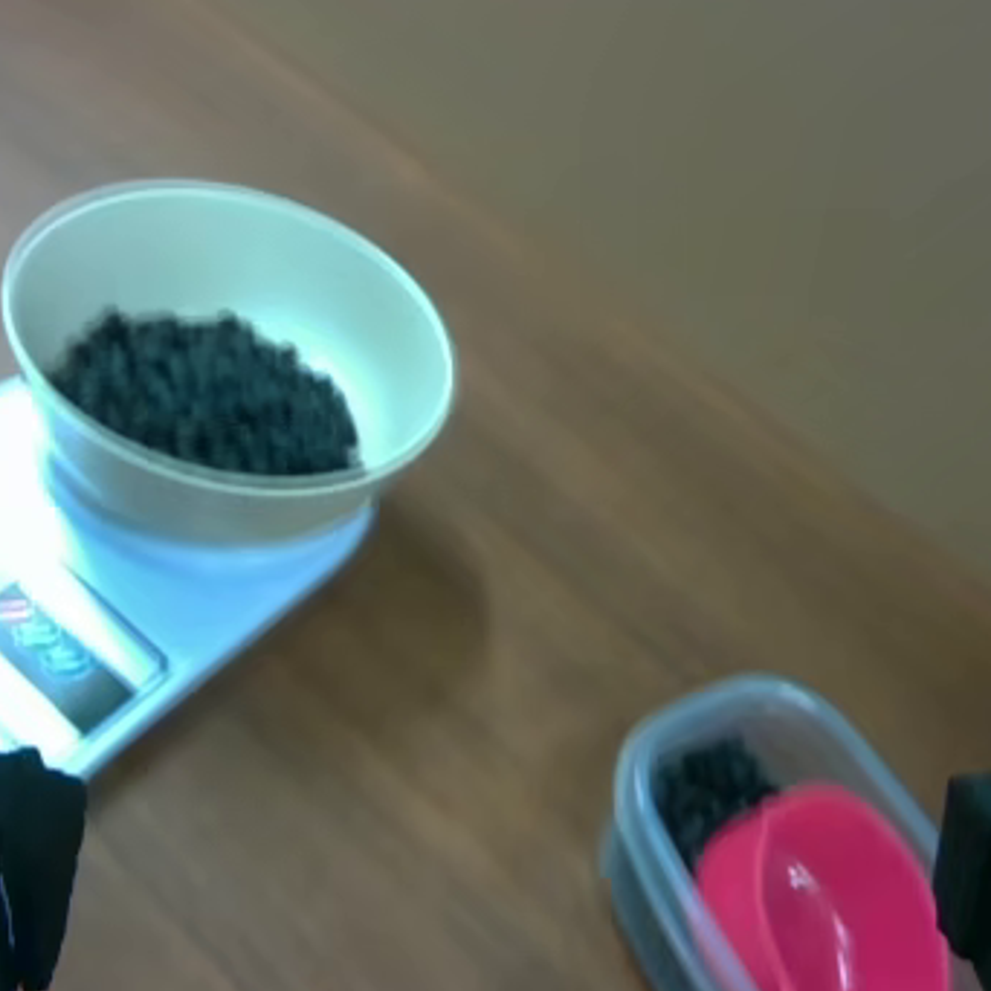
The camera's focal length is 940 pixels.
**Question:** How much is the width of the bowl at pixel (166, 244)?
**Answer:** About 16.2 cm

**Question:** I want to know how far the bowl at pixel (166, 244) is from the pink scoop at pixel (812, 873).
**Answer:** About 36.5 cm

**Question:** Looking at this photo, what's the depth of the pink scoop at pixel (812, 873)?
**Answer:** About 35.5 cm

**Question:** Give the depth of the bowl at pixel (166, 244) relative to the camera.
**Answer:** About 40.2 cm

